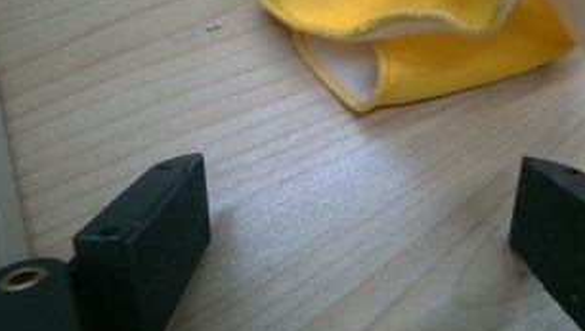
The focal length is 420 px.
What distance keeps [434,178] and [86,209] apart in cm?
9.1

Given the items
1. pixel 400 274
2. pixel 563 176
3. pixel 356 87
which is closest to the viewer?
pixel 563 176

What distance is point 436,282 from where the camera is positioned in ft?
0.32

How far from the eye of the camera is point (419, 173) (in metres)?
0.11

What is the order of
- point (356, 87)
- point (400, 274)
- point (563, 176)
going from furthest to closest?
point (356, 87) > point (400, 274) > point (563, 176)

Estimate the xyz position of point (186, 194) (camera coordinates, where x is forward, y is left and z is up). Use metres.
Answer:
(0.081, 0.020, -0.005)

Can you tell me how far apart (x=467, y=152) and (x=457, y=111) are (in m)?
0.01

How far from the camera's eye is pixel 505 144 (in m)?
0.11

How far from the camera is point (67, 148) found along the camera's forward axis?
0.391 feet

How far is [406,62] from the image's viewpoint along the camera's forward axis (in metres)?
0.11

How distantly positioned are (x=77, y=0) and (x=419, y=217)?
13.4 cm

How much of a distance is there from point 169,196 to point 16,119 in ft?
0.26

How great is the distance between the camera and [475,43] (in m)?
0.11

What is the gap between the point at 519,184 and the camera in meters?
0.09

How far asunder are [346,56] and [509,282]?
74mm

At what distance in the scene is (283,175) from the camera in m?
0.11

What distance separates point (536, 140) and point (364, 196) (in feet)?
0.17

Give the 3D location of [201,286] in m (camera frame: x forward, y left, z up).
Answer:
(0.100, 0.021, -0.028)

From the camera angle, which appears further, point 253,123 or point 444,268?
point 253,123

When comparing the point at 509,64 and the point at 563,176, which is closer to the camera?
the point at 563,176

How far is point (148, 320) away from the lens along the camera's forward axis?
2.61 inches

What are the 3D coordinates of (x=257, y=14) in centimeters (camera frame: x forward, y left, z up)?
(14.0, 1.2, 5.1)

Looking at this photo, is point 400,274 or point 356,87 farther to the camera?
point 356,87
